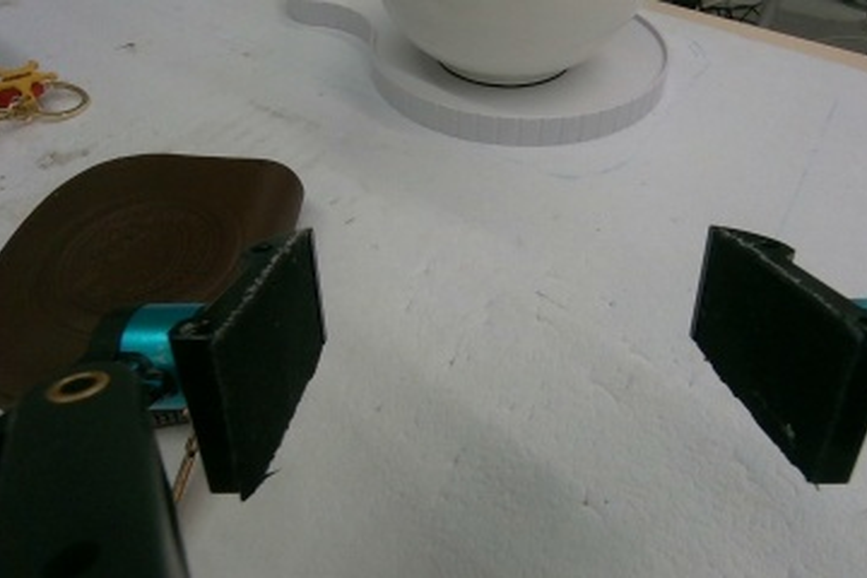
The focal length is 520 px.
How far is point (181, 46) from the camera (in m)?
0.317
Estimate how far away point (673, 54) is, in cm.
32.0
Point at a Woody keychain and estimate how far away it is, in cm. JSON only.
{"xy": [8, 99], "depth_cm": 26.2}
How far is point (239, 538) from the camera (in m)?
0.137
